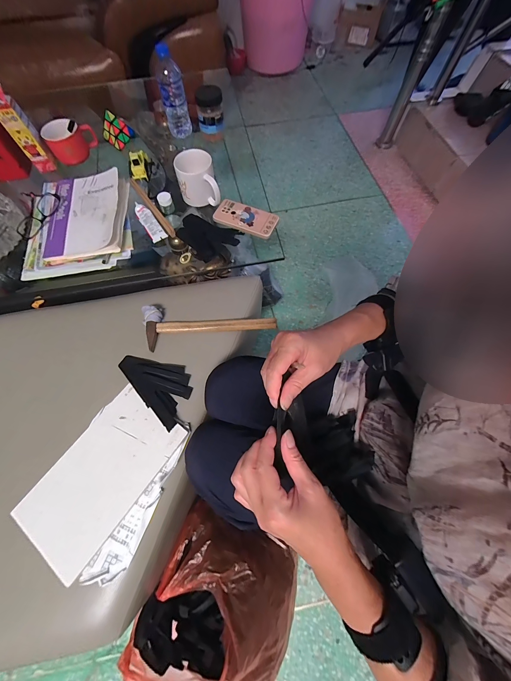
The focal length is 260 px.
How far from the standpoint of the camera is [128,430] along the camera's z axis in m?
0.484

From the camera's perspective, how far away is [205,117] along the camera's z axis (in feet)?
2.316

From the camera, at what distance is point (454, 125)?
126.8cm

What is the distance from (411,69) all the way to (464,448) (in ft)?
5.664

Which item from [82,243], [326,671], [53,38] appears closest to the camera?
[82,243]

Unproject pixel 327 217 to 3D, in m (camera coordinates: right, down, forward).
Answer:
(0.343, -0.605, 1.250)

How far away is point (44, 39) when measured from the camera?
3.379ft

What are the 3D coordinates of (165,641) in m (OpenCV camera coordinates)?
(-0.198, 0.655, 0.565)

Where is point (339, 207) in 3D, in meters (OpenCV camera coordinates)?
(0.412, -0.665, 1.278)

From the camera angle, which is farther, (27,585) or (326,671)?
(326,671)

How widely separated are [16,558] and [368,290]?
1.069 m

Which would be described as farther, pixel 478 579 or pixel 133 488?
pixel 133 488

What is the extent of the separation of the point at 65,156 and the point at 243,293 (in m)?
0.643

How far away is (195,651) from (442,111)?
7.418ft

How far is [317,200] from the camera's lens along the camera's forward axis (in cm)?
128.9

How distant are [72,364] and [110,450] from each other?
0.231 m

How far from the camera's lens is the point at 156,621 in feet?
1.881

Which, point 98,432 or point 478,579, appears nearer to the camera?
point 478,579

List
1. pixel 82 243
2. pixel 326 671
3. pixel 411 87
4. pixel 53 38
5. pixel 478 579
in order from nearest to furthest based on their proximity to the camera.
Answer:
pixel 478 579
pixel 82 243
pixel 326 671
pixel 53 38
pixel 411 87

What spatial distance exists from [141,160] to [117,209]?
0.610ft

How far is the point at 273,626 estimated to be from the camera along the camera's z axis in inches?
20.16

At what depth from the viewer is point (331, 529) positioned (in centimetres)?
24.2

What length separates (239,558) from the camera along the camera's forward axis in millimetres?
547
